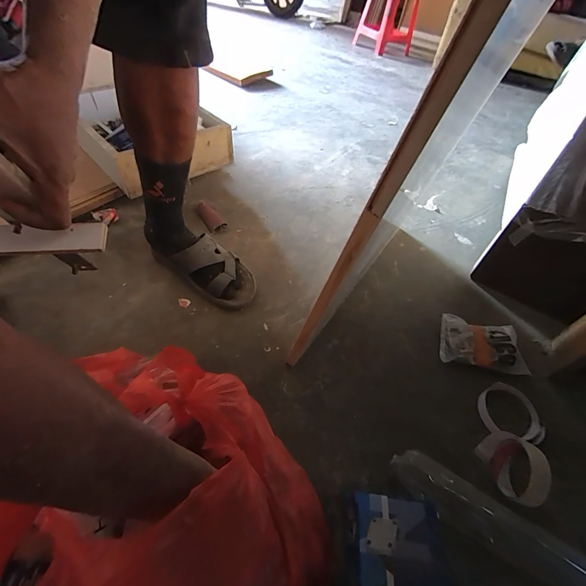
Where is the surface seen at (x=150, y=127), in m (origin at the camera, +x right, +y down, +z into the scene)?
(-0.204, -0.237, 0.424)

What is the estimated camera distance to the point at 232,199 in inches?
33.73

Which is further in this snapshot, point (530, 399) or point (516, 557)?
point (530, 399)

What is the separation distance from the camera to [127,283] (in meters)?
0.62

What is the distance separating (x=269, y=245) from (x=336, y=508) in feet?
1.82

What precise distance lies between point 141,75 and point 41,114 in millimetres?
191

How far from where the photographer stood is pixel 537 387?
1.847 feet

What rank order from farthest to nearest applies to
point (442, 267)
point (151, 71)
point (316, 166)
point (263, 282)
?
1. point (316, 166)
2. point (442, 267)
3. point (263, 282)
4. point (151, 71)

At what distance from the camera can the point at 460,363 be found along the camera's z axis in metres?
0.57

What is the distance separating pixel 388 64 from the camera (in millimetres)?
2301

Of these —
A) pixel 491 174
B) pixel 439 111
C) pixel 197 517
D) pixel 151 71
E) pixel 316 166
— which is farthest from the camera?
pixel 491 174

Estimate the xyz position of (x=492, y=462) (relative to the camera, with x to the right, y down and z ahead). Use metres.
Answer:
(0.322, 0.273, 0.477)

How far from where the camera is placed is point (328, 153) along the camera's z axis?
44.59 inches

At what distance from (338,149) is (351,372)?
94.1cm

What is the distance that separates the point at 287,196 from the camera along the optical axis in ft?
2.99

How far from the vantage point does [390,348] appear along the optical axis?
0.59 meters

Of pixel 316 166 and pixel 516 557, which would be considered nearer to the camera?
pixel 516 557

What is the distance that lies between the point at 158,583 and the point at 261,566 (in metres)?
0.10

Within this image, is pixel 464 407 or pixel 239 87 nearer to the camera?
pixel 464 407

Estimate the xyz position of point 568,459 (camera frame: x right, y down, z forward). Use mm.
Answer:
(471, 284, 507)

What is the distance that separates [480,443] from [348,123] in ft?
4.44

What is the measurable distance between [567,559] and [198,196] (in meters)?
0.99

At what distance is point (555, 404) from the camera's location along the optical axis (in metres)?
0.54
